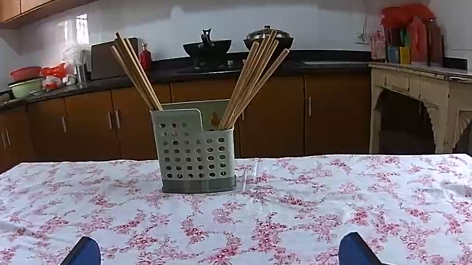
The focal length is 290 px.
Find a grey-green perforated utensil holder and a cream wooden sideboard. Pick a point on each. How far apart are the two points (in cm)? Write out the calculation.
Grey-green perforated utensil holder: pixel (196, 153), depth ≈ 45.9 cm
Cream wooden sideboard: pixel (454, 97), depth ≈ 69.2 cm
Offset in the image plane ≈ 82.3 cm
Depth offset = 69.2 - 45.9 = 23.3 cm
Straight-line distance = √(offset in the image plane² + depth offset²) = √(82.3² + 23.3²) = 85.5 cm
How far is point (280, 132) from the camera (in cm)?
162.9
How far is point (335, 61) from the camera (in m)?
1.957
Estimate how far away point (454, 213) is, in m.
0.325
